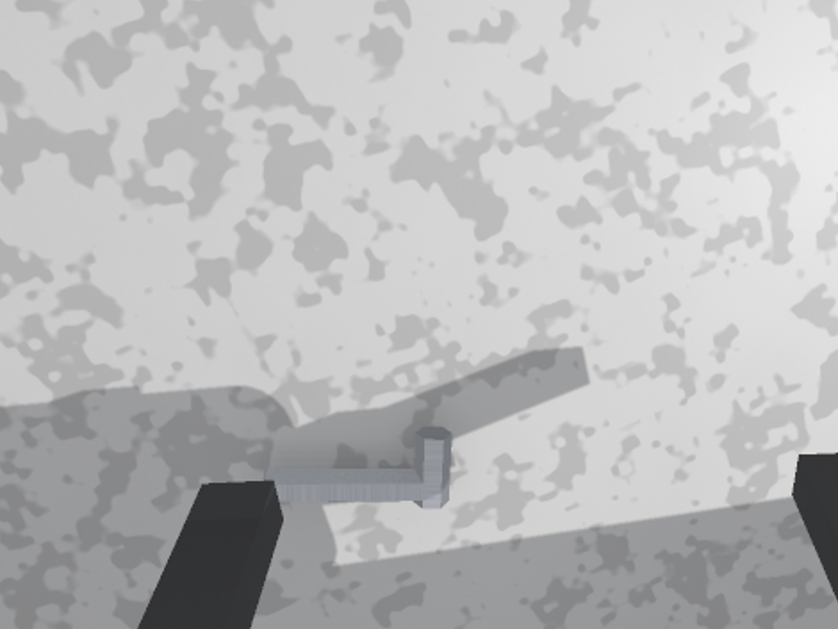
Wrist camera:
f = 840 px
how far r the fingers from the hex key
[millimetres]
63
I'd like to know the vertical offset, gripper frame, from my fingers' line to the point at [15, 319]. [millimetres] Use signs: + is up.
9
If I'm looking through this camera, how far away is the point at [15, 319] (millimetres)?
188
How far should the hand move laterally to line up with the point at [15, 319] (millimetres)? Count right as positive.
-115
fingertips to the point at [132, 435] under 70 mm? Reply YES or NO.
NO
